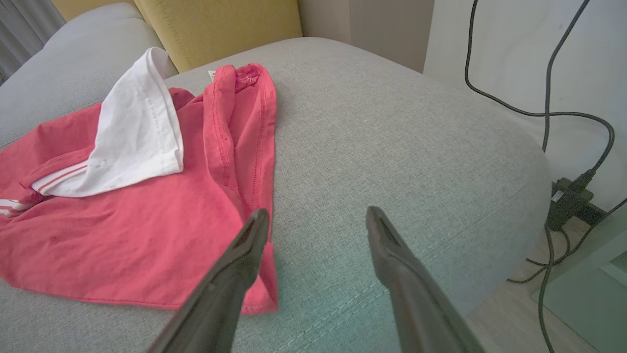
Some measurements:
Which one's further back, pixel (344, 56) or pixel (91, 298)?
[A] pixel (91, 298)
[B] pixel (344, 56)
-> [B]
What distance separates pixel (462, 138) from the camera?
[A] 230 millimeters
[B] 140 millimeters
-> [A]
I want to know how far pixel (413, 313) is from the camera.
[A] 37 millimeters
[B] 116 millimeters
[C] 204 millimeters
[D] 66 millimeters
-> [D]
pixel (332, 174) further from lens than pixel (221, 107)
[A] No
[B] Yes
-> [A]
